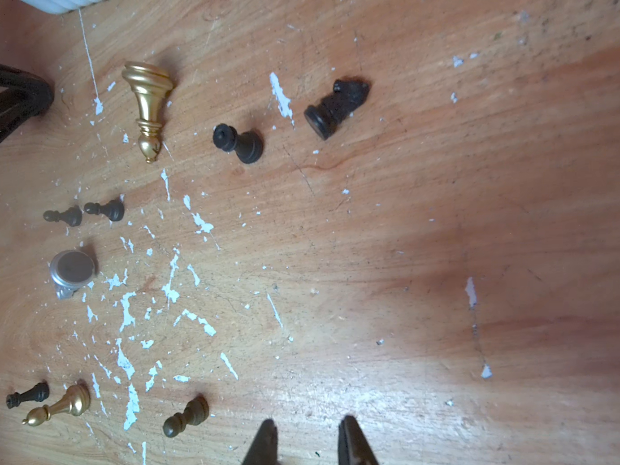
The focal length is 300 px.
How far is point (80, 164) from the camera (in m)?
0.26
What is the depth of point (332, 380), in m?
0.17
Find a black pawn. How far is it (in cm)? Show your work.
Pixel: (245, 142)
Edge pixels: (215, 128), (260, 154)
Size in the image = √((260 − 215)² + (154 − 128)²) = 52 px
True size ≈ 2.8 cm
Depth = focal length × true size / size in the image = 300 × 2.8 / 52 = 16.2 cm
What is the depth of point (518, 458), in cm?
13.1
